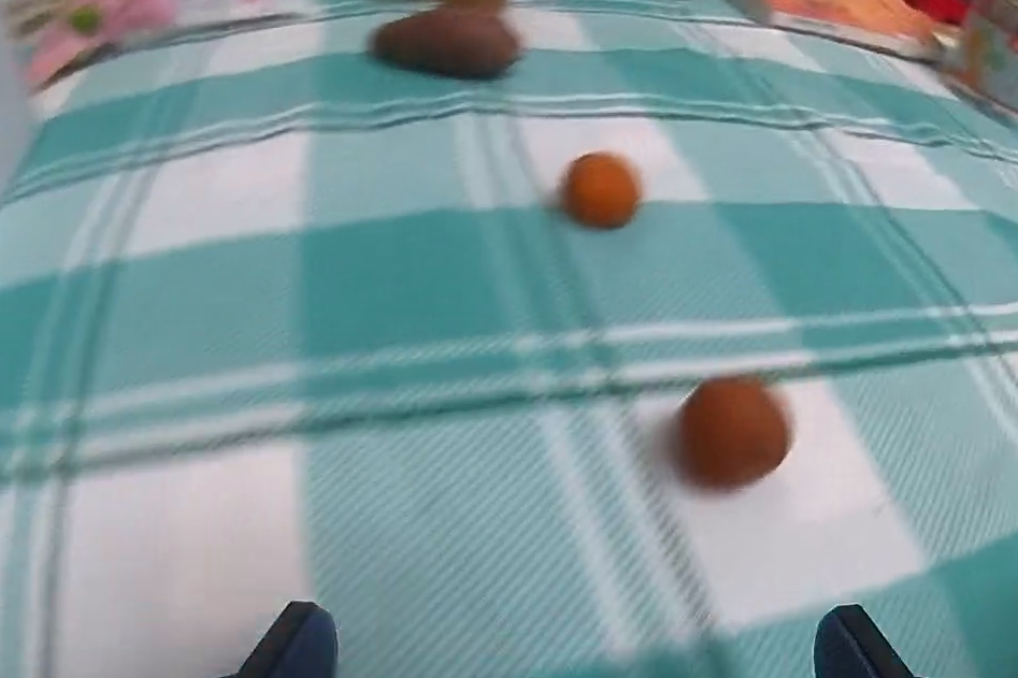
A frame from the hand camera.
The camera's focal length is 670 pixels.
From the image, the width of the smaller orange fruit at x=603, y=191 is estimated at 2.9 centimetres.
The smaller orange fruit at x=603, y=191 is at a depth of 23.7 centimetres.
